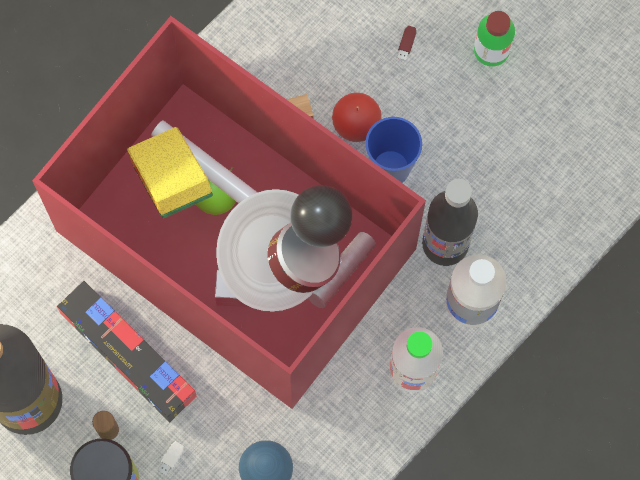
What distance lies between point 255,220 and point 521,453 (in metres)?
0.932

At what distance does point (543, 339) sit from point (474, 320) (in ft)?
2.506

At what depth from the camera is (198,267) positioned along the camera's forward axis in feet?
8.082

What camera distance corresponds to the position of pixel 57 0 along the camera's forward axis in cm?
330.3

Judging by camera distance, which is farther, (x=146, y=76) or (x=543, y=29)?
(x=543, y=29)

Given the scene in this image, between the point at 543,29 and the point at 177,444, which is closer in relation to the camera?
the point at 177,444

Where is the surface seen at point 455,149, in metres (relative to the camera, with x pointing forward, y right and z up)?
(2.510, 0.175, 0.117)

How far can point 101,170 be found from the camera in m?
2.459

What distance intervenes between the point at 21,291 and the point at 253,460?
1.242 ft

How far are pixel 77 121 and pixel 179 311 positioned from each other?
96.2 cm

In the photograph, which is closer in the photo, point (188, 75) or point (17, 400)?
point (17, 400)

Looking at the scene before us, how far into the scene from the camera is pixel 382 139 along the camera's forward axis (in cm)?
246.4

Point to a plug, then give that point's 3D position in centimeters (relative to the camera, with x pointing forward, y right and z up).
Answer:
(171,457), at (239.2, -18.3, -26.8)

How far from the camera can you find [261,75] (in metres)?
2.536

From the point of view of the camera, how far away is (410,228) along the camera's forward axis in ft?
7.550

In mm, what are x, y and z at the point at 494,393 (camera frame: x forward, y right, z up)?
(3127, 281, -248)

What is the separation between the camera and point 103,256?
2.392m

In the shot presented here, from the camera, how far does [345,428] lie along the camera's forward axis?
94.98 inches
